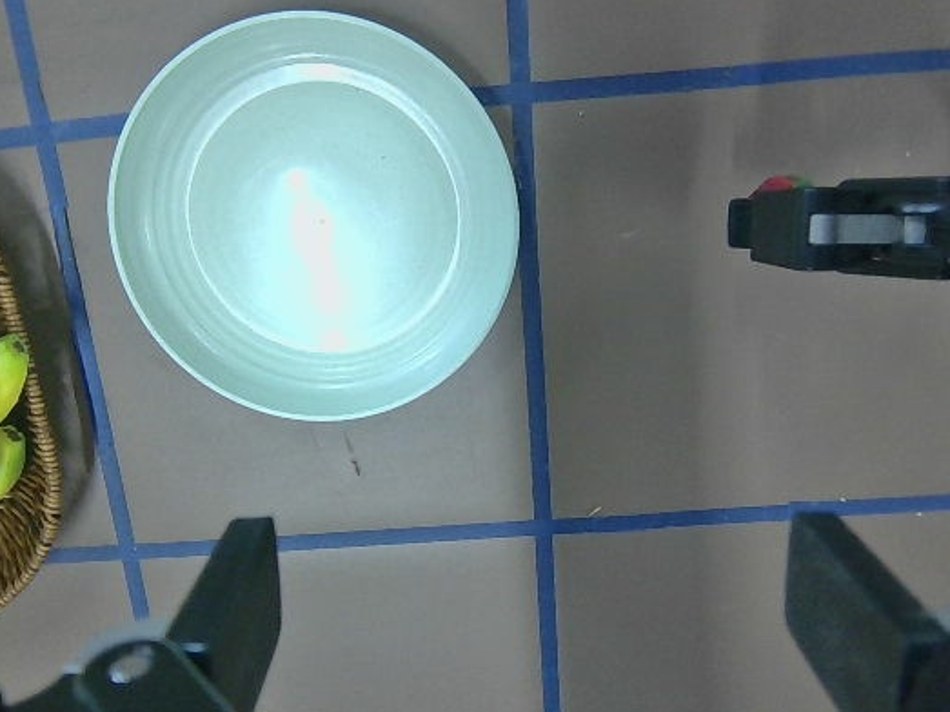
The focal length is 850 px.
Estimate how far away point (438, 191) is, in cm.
41.6
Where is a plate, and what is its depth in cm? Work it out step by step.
Pixel: (313, 189)
Edges: (313, 11), (313, 420)
Size in pixels = 420 - 11 = 409 px
Physical size ≈ 19.5 cm
Distance from the camera = focal length · physical size / size in pixels = 850 · 19.5 / 409 = 40.5 cm
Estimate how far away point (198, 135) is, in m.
0.407
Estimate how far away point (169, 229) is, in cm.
41.7
